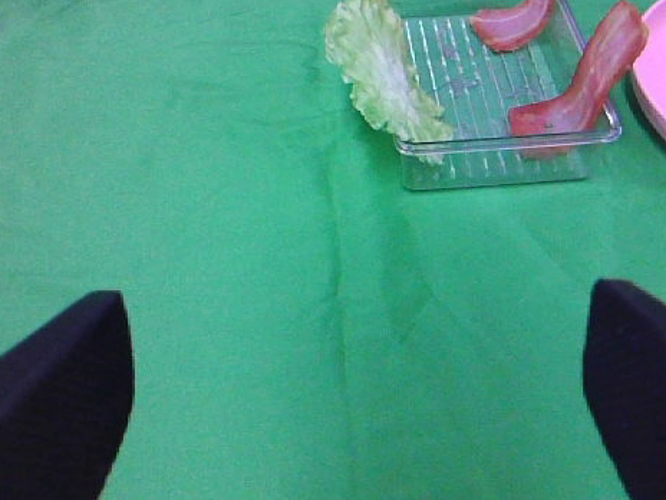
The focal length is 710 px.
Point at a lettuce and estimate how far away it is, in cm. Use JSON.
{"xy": [365, 36], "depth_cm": 43.8}
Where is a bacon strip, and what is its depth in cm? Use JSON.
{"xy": [505, 29], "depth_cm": 53.8}
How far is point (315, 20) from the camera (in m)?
0.56
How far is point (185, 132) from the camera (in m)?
0.49
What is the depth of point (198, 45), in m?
0.55
